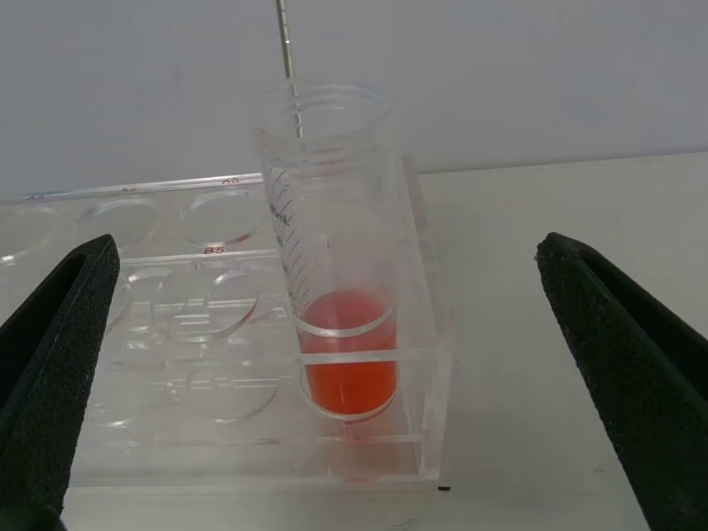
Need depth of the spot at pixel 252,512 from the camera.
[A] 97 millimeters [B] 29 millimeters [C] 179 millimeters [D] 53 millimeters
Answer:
C
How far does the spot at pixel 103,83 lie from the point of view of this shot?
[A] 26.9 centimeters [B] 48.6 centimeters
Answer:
A
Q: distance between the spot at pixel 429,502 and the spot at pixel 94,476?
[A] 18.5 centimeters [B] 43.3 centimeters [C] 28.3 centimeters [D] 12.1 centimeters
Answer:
D
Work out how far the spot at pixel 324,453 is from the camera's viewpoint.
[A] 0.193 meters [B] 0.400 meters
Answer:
A
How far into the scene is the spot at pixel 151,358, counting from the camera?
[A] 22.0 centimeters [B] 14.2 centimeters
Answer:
A
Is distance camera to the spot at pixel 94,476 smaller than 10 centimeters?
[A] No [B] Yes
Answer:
A
